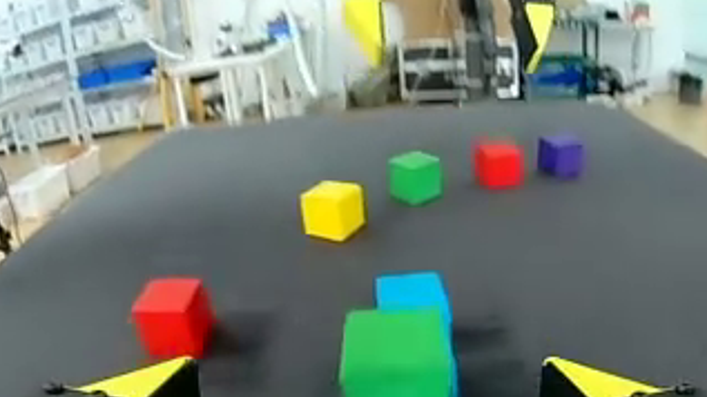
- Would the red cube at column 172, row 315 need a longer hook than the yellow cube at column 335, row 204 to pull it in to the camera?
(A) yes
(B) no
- B
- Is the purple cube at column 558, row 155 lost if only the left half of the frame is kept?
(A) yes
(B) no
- A
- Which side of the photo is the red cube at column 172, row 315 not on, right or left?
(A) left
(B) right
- B
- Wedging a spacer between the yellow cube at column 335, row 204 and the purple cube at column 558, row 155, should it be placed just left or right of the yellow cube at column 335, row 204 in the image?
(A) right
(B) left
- A
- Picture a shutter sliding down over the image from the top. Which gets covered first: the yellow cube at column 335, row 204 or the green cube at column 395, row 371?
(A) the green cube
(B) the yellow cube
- B
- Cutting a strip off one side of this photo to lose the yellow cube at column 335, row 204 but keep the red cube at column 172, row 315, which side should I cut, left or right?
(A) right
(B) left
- A
